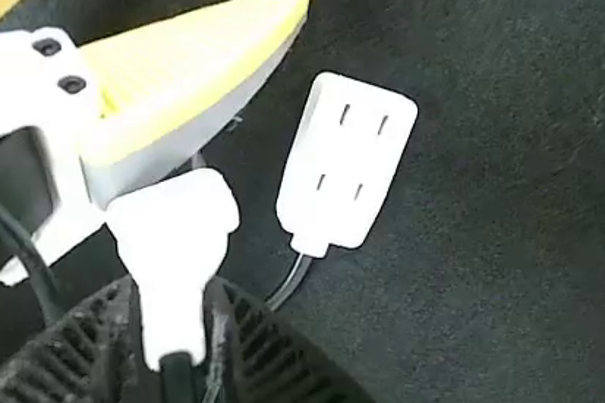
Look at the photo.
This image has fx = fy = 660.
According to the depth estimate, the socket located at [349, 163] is 8 inches from the camera.
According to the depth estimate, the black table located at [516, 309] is 9 inches from the camera.
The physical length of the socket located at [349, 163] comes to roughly 2 inches.
